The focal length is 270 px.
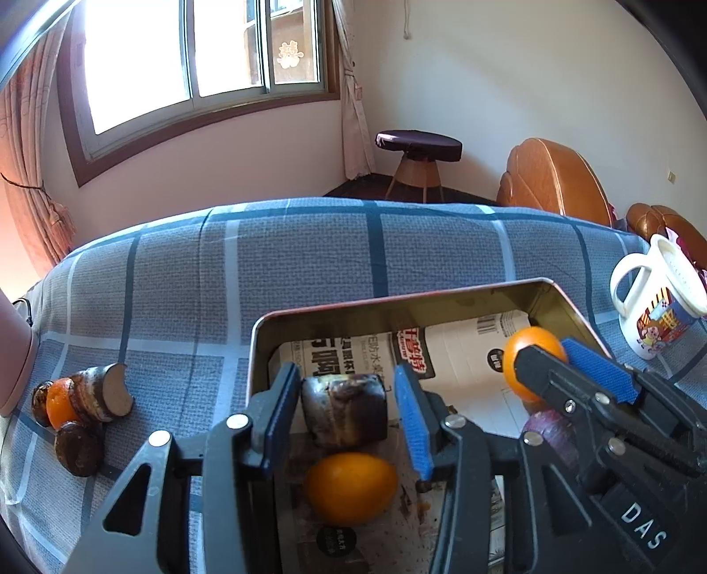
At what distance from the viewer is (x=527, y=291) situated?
0.16 metres

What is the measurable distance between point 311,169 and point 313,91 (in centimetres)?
61.7

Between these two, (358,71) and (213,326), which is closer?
(213,326)

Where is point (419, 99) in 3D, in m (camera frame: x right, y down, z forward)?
(0.595, -1.639, 1.673)

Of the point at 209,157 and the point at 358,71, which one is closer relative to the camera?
the point at 209,157

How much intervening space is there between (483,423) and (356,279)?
0.407 ft

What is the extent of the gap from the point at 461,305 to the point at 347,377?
0.09 m

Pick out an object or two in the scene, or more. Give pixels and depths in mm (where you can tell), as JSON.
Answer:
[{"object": "cut brown chunk", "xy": [106, 391]}, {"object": "dark round fruit", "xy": [80, 448]}, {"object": "metal tin", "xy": [398, 305], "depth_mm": 150}, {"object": "dark brown striped chunk", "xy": [345, 411], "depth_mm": 107}, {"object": "orange", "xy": [351, 486], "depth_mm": 88}]

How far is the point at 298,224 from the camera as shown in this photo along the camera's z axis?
0.18 metres

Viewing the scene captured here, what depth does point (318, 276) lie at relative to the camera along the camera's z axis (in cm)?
18.4

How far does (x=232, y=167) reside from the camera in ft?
3.79

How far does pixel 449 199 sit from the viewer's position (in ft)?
6.51

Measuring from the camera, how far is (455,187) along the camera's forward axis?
2.07 meters

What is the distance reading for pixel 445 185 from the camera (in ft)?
6.89

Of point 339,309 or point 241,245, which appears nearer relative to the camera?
point 339,309

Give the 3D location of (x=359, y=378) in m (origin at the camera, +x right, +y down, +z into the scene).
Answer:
(0.006, 0.034, 0.118)

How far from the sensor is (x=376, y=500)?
8.7 cm

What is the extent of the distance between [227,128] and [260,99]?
32.8 centimetres
